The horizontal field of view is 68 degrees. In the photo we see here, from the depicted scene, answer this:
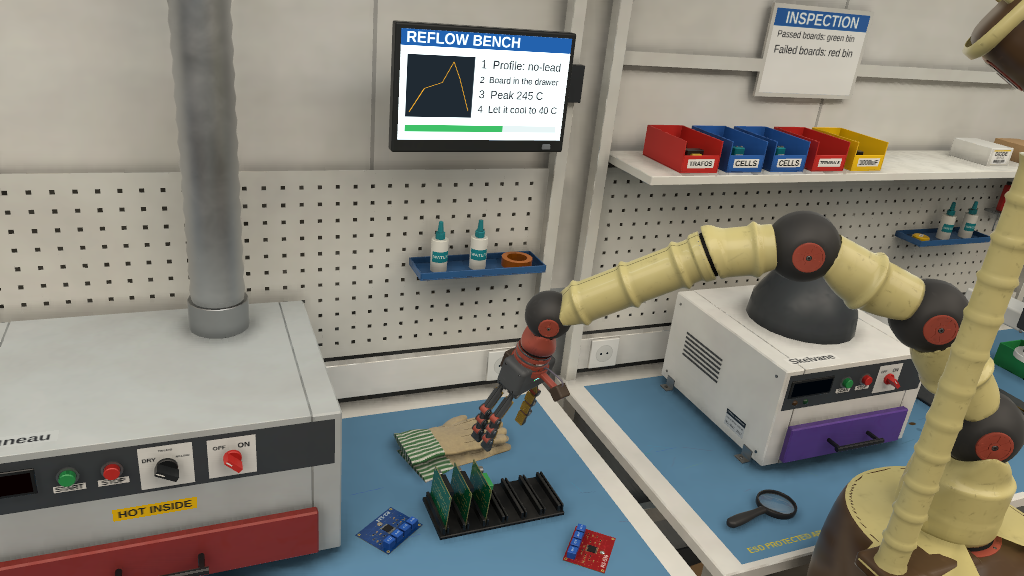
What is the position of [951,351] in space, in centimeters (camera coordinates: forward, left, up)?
(104.4, -60.4, -8.7)

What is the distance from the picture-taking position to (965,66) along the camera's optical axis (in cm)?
216.1

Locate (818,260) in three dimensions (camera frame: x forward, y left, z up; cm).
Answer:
(112.3, -45.3, 4.1)

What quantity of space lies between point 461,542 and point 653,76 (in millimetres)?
1127

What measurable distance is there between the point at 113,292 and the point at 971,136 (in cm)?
235.5

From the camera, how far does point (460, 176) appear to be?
1682 mm

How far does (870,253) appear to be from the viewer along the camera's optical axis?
1.149 meters

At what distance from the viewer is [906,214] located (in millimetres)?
2282

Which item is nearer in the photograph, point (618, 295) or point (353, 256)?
point (618, 295)

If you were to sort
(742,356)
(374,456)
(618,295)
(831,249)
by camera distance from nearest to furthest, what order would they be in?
(831,249) → (618,295) → (374,456) → (742,356)

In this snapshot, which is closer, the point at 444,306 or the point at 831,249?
the point at 831,249

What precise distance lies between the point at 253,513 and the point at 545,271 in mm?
819

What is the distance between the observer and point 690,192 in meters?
1.941

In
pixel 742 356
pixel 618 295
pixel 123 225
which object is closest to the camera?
pixel 618 295

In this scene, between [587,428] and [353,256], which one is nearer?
[353,256]

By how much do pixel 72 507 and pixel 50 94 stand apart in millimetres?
721

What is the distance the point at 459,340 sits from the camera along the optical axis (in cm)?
185.8

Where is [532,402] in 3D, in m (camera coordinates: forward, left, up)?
(1.441, -0.039, -0.217)

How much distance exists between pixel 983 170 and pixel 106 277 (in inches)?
84.41

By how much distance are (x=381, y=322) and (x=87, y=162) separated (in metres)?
0.673

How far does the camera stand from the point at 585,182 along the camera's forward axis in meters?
1.840

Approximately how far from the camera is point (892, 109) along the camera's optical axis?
2.122m

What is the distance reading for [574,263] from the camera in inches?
75.78
